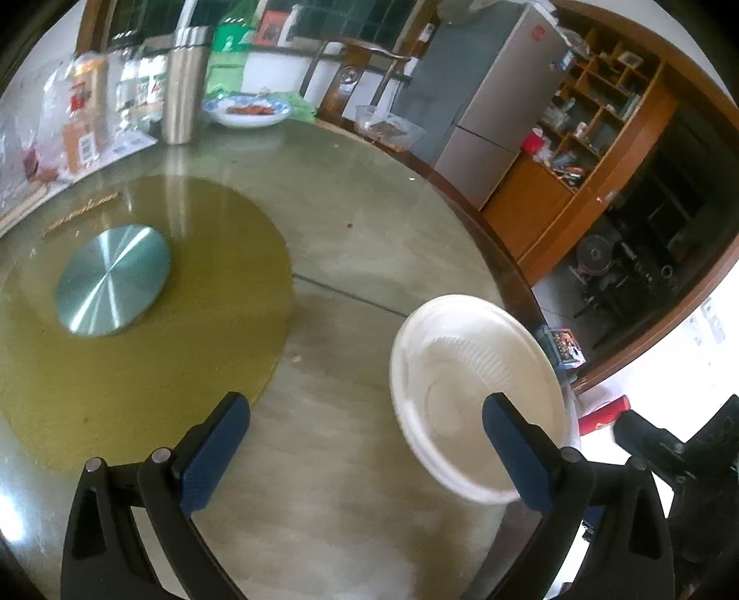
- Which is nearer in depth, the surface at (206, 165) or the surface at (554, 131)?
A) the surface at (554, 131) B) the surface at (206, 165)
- B
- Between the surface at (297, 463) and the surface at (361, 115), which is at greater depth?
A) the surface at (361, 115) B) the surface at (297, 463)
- A
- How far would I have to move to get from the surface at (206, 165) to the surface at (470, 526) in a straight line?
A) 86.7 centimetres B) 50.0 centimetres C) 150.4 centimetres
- B
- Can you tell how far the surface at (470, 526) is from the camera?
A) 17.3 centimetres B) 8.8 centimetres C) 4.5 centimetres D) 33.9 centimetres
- A
